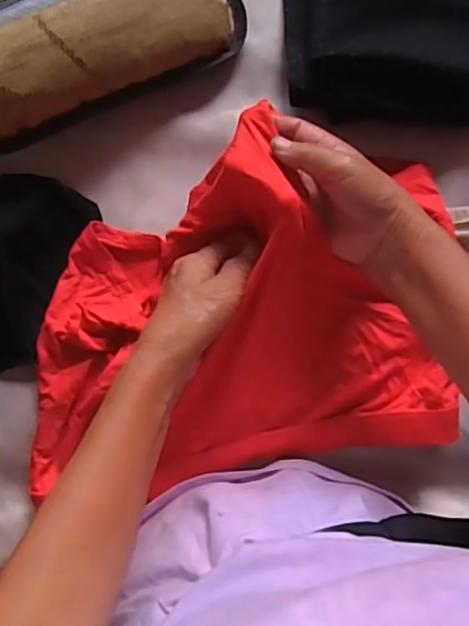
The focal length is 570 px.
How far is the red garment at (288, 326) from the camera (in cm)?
42.2
